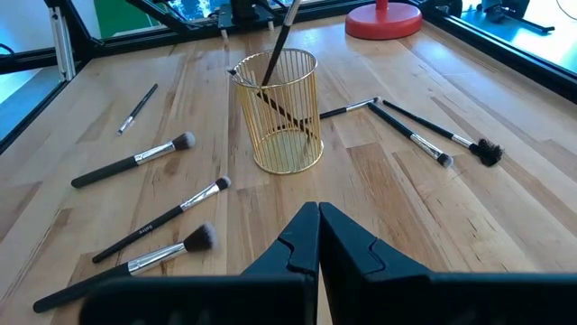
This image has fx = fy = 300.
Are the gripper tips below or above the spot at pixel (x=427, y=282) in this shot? Above.
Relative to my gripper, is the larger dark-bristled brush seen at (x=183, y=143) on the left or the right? Left.
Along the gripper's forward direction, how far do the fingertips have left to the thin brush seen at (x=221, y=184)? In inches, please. 7.1in.
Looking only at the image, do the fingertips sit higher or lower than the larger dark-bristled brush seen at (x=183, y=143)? Lower.
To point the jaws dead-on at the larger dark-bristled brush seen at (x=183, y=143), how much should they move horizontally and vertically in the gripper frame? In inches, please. Left: 5.7in; down: 1.8in.
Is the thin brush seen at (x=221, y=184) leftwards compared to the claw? Yep.
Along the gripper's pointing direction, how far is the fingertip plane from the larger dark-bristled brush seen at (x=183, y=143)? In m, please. 0.250m.
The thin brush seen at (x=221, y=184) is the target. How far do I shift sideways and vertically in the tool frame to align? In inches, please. Left: 3.3in; down: 2.8in.
